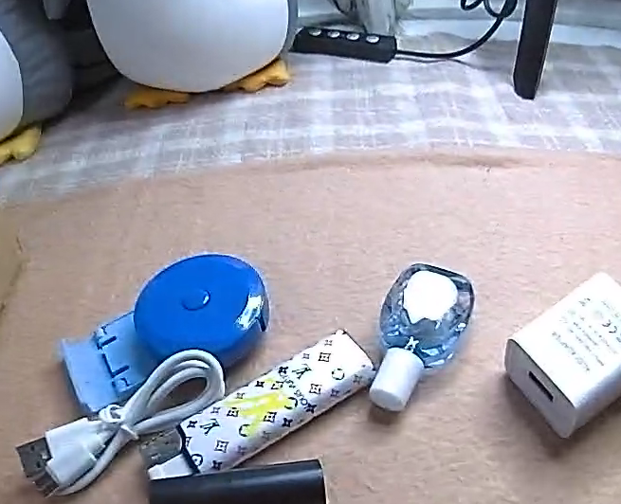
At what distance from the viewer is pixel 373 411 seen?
0.189 metres

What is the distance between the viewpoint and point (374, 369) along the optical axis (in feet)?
0.631

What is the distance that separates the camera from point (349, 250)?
0.244 meters

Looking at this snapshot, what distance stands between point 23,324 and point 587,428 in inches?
9.17

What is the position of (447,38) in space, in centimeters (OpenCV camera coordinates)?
(9.6, -15.1, 38.1)

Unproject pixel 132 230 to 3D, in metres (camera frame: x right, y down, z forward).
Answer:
(-0.084, -0.012, 0.273)

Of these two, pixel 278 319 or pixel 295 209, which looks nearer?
pixel 278 319

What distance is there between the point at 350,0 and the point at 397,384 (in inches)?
12.29

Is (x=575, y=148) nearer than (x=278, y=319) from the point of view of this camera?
No

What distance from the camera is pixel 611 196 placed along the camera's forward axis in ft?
0.835

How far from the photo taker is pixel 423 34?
389mm

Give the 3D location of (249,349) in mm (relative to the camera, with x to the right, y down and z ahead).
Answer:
(-21, 34, 204)

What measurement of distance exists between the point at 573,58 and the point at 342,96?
0.169 m

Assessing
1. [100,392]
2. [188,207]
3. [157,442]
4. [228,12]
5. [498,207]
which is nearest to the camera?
[157,442]

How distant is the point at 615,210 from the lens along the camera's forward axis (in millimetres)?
248

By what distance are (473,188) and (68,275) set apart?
192mm

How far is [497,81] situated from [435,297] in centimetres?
20.0

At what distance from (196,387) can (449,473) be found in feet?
0.299

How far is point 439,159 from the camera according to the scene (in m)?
0.282

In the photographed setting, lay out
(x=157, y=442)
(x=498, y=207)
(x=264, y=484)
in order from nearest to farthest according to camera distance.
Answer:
(x=264, y=484) → (x=157, y=442) → (x=498, y=207)

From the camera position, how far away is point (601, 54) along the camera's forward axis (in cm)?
36.7

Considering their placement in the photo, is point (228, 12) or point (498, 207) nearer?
point (498, 207)

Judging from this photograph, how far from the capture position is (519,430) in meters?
0.178
